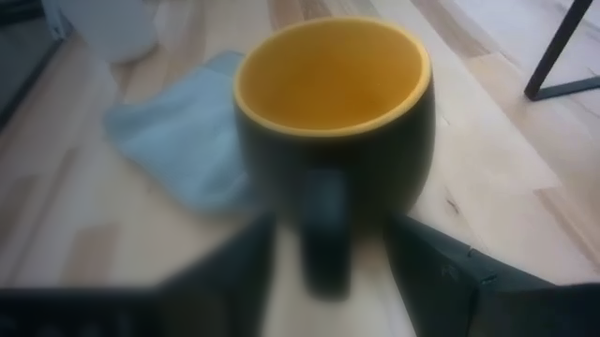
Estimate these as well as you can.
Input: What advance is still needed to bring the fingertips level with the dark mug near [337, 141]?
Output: 0.5 inches.
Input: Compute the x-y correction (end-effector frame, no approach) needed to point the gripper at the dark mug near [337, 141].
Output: 0.1 inches to the right; 1.1 inches up.
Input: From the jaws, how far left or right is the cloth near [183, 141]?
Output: 4.2 inches to the left.
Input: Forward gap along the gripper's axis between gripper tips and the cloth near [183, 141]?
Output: 5.7 inches.
